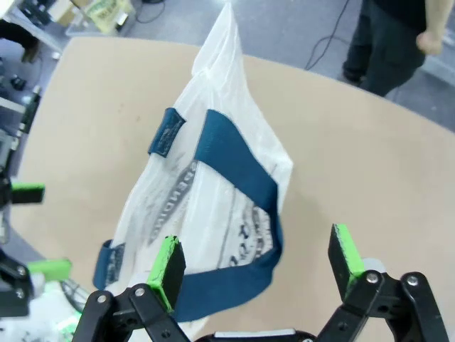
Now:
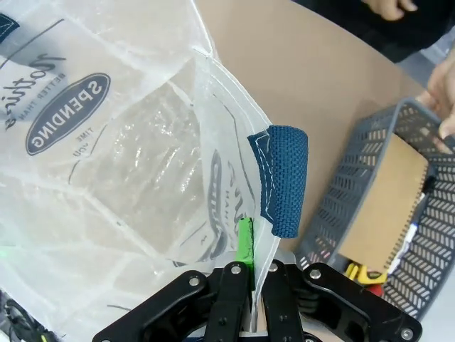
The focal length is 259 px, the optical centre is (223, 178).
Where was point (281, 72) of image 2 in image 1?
[339, 149]
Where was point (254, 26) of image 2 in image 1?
[309, 108]
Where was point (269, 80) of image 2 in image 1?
[330, 159]
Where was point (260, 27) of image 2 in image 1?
[315, 109]
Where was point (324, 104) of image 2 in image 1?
[380, 171]
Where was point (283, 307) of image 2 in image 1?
on the gripper
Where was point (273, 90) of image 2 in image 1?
[335, 166]
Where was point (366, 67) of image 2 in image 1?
[410, 128]
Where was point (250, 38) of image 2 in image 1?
[308, 121]
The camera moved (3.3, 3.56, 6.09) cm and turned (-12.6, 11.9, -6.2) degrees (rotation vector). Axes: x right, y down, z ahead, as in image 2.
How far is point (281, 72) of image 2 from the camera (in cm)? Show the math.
In image 1: (339, 149)
Lens distortion: too large to triangulate
Depth by eye ≈ 36.9 cm
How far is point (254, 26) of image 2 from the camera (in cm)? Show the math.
In image 1: (309, 108)
Lens distortion: too large to triangulate
Depth by eye ≈ 36.7 cm
